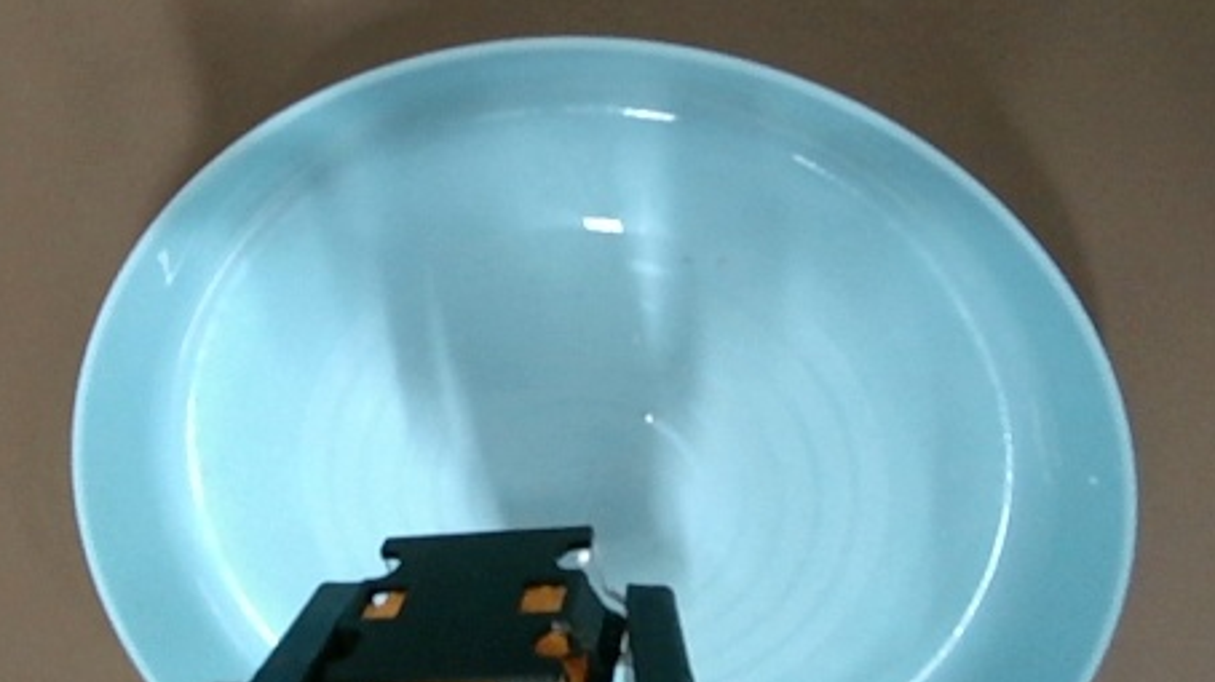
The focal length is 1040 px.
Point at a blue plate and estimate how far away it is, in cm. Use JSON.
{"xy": [648, 292], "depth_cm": 17.8}
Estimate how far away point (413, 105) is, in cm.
16.1
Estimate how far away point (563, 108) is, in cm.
16.2
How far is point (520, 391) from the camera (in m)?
0.189
